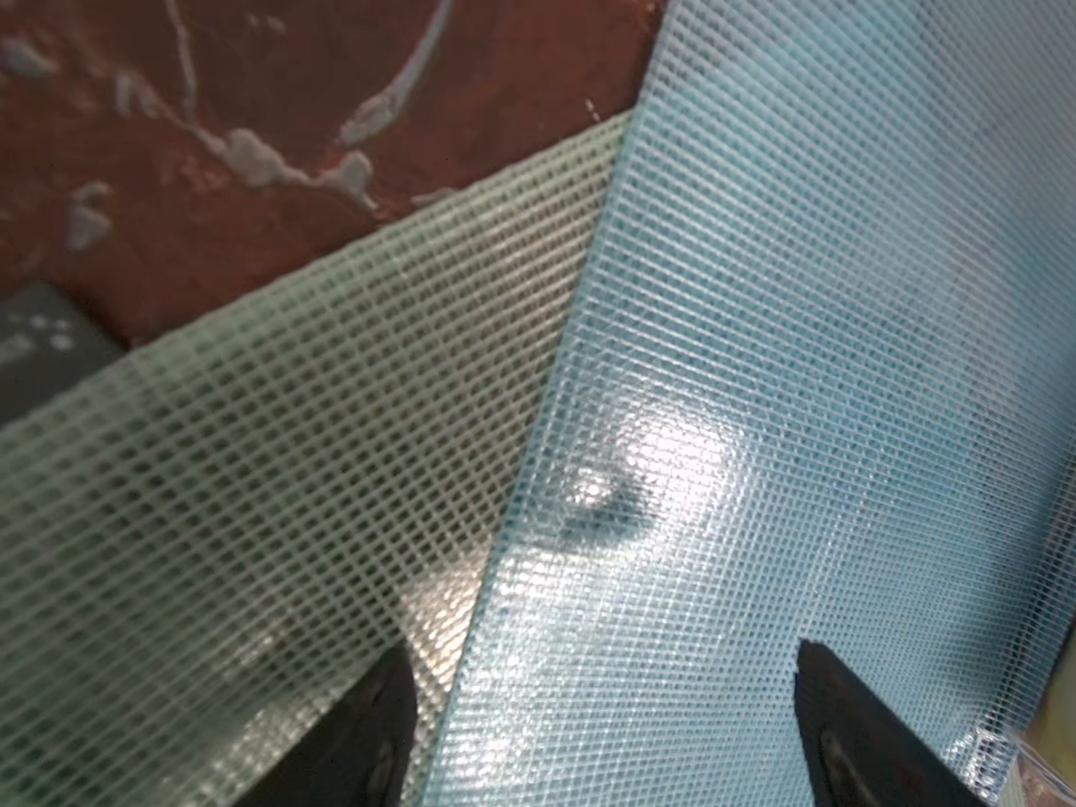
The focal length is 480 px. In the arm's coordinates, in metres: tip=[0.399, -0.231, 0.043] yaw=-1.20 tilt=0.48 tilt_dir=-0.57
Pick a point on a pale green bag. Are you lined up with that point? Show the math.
Pale green bag: at (181, 486)
Spot straight below the gripper: (568, 598)
Offset right in the image ≈ -0.069 m
Offset up in the image ≈ 0.037 m
Image right, in the arm's axes = (cos(yaw), sin(yaw)) = (cos(-1.20), sin(-1.20)) = (0.362, -0.932)
Image up, in the arm's axes = (-sin(yaw), cos(yaw)) = (0.932, 0.362)
Move = offset right × image right + offset up × image up = -0.069 × (0.362, -0.932) + 0.037 × (0.932, 0.362) = (0.010, 0.078) m
Target = tip + move = (0.399, -0.231) + (0.010, 0.078) = (0.409, -0.153) m
Distance to move = √(0.010² + 0.078²) = 0.079 m
Lined up (within 0.02 m)? 0.079 ≥ 0.02, so no
